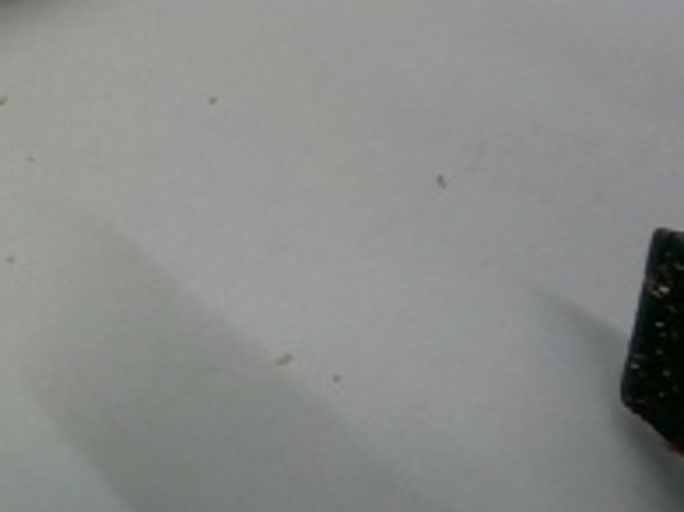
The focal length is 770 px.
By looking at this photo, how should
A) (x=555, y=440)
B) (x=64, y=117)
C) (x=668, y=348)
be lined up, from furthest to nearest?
1. (x=64, y=117)
2. (x=555, y=440)
3. (x=668, y=348)

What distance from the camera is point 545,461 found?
0.107 metres

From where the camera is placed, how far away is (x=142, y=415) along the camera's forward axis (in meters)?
0.112

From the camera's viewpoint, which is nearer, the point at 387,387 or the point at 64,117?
the point at 387,387

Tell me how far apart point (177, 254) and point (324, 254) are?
0.024 m

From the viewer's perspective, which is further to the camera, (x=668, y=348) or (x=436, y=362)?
(x=436, y=362)

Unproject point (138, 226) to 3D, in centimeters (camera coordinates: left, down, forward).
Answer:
(3.5, -0.5, 12.7)

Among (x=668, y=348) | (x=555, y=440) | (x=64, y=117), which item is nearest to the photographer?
(x=668, y=348)

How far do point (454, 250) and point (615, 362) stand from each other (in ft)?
0.086

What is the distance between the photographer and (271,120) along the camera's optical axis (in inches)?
5.38

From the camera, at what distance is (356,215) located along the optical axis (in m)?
0.126

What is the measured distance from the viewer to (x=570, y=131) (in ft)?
0.431

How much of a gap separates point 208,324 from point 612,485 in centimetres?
5.8

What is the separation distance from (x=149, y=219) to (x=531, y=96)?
0.223 feet

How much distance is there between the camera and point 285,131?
0.444 ft

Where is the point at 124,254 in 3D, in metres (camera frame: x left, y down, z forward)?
(0.037, 0.000, 0.125)

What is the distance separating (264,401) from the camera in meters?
0.112

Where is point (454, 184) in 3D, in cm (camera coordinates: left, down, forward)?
(-1.7, -1.2, 12.8)

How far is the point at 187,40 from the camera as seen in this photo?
14.8 centimetres

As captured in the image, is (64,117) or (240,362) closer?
(240,362)

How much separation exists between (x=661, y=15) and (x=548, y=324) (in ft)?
0.206

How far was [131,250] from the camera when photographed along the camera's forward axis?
125mm

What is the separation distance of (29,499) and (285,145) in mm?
71
